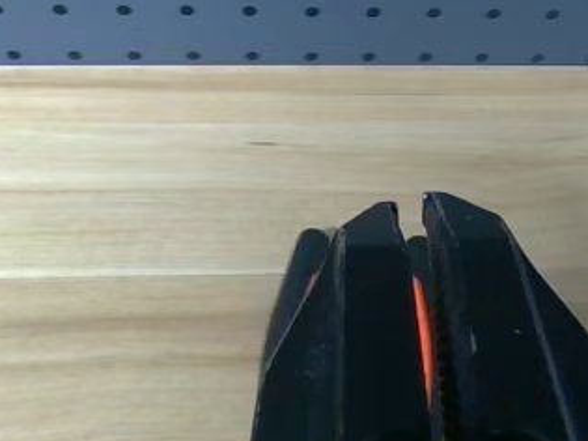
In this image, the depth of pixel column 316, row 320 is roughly 7 centimeters.
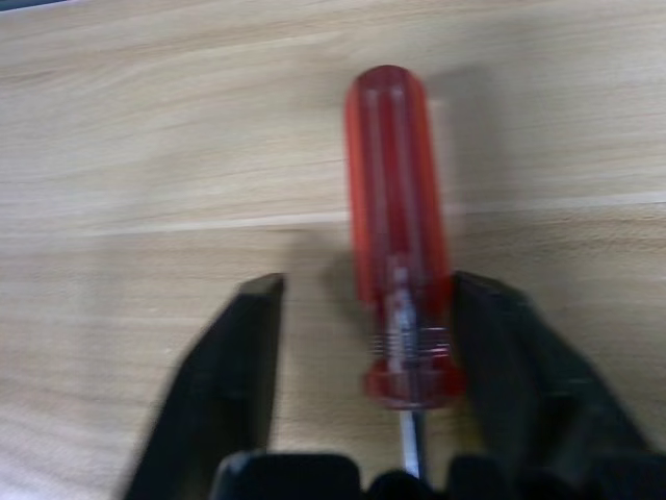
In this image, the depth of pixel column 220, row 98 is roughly 15 centimeters.
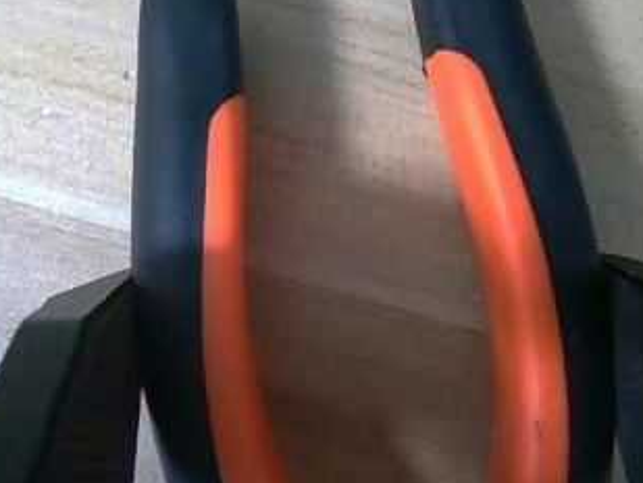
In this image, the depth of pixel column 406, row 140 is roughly 11 centimeters.
